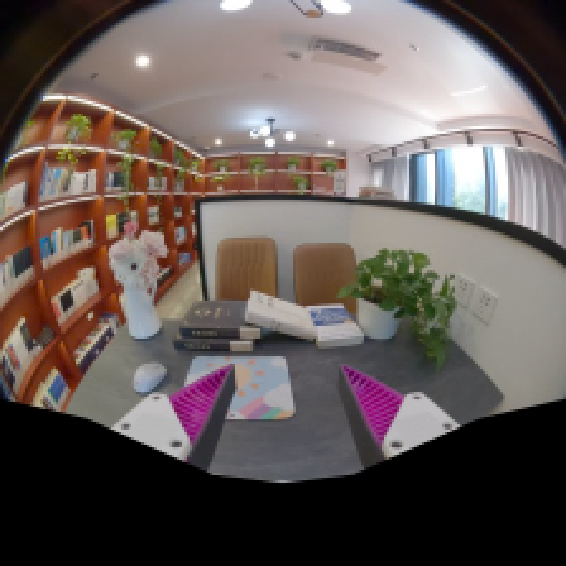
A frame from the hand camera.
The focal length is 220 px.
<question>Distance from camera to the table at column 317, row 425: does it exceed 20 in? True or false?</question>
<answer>false</answer>
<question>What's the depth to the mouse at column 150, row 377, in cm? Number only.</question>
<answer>41.9</answer>
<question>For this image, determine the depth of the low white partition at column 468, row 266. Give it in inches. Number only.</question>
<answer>20.0</answer>
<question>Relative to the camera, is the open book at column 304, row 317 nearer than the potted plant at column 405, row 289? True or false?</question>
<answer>false</answer>
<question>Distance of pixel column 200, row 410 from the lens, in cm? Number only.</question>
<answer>9.3</answer>
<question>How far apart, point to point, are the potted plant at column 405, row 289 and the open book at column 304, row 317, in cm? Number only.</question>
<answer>32.2</answer>
